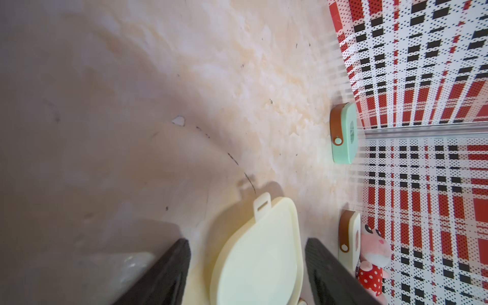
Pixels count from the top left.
From the wrist cam's point of view, where is the lid near x=258, y=269 relative to the gripper's aim, horizontally and vertically (cm)? Answer: right 0.9 centimeters, then down 4.8 centimeters
How far ahead of the fingertips is the mint green case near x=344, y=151, measured along the gripper's pointing direction (cm)? Answer: roughly 22.0 centimeters
what's the side-to-side gap from the fingers to the mint green case
Measure in cm. Answer: right 18.2 centimeters
